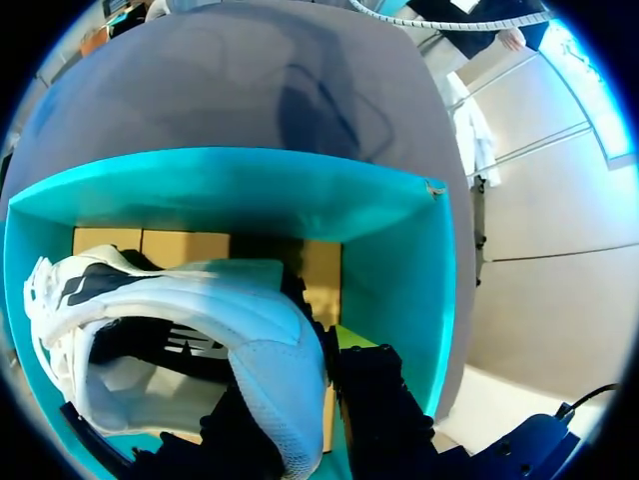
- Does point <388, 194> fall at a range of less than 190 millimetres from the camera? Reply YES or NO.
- YES
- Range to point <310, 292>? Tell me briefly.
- 200 millimetres.
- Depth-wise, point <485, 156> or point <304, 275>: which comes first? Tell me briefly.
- Should be point <304, 275>.
